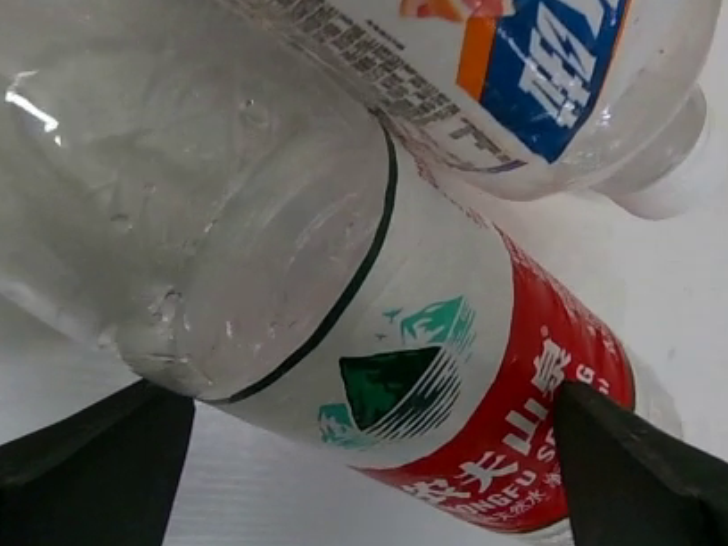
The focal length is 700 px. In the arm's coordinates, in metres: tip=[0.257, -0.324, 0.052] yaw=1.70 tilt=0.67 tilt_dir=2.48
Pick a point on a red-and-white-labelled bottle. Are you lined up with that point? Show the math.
Red-and-white-labelled bottle: at (441, 389)
Spot straight below the gripper: (367, 391)
Offset right in the picture ≈ 0.002 m
Offset up in the picture ≈ 0.014 m
Picture right, in the arm's axes = (cos(yaw), sin(yaw)) = (cos(1.70), sin(1.70)) = (-0.129, 0.992)
Picture up, in the arm's axes = (-sin(yaw), cos(yaw)) = (-0.992, -0.129)
Move = offset right · picture right + offset up · picture up = 0.002 · (-0.129, 0.992) + 0.014 · (-0.992, -0.129) = (-0.014, 0.000) m
Target = tip + move = (0.257, -0.324) + (-0.014, 0.000) = (0.243, -0.324) m
Distance to move = √((-0.014)² + 0.000²) = 0.014 m
Lined up (within 0.02 m)? 0.014 < 0.02, so yes
